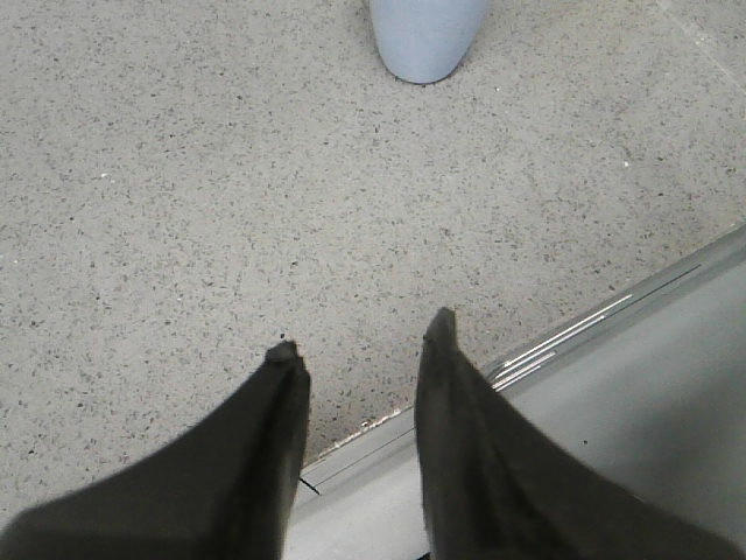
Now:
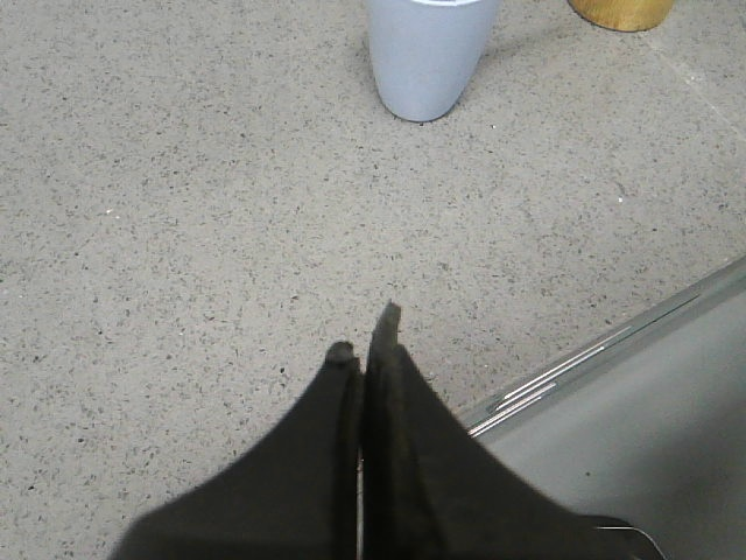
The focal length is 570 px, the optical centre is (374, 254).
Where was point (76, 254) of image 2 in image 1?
[71, 219]
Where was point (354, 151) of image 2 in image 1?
[355, 114]
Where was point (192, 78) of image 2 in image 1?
[187, 38]
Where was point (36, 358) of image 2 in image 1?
[33, 324]
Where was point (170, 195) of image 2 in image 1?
[166, 159]
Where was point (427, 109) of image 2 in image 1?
[429, 70]
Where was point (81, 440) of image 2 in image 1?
[80, 405]
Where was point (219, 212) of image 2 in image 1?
[217, 177]
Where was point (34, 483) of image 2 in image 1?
[34, 447]
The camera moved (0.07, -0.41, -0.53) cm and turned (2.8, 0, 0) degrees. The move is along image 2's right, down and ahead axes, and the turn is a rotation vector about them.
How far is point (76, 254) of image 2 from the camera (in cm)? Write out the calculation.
In image 1: (71, 219)
Lens distortion: small
Corrected for the turn = (71, 219) rotated by (-2.8, 0, 0) degrees = (72, 247)
Disparity in y = 247 − 254 = -7 px, too small to triangulate
Depth by eye ≈ 33.3 cm
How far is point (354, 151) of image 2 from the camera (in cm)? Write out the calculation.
In image 1: (355, 114)
Lens distortion: small
Corrected for the turn = (355, 114) rotated by (-2.8, 0, 0) degrees = (355, 143)
Disparity in y = 143 − 151 = -8 px, too small to triangulate
Depth by eye ≈ 37.4 cm
